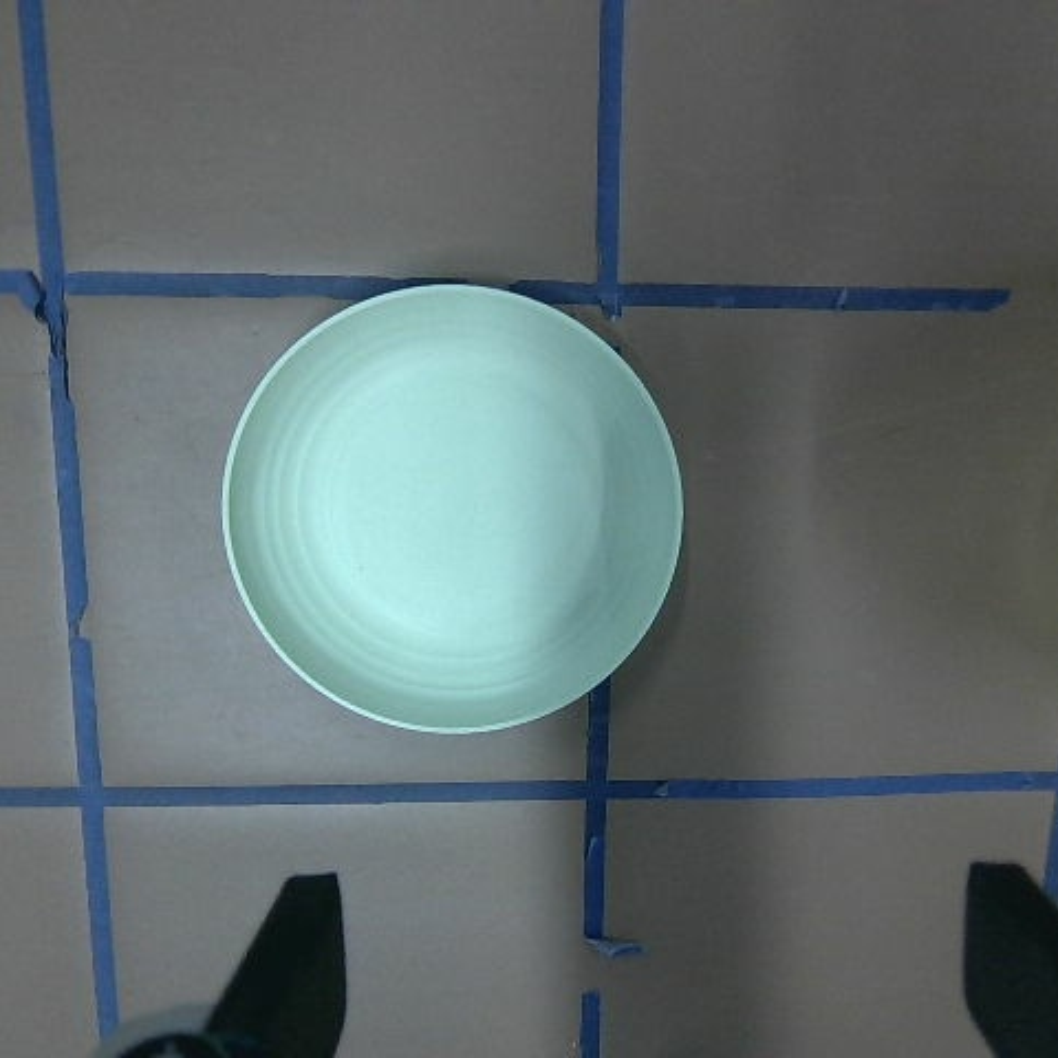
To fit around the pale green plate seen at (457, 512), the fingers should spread 20.0 centimetres.
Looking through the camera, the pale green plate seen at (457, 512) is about 47.2 centimetres away.
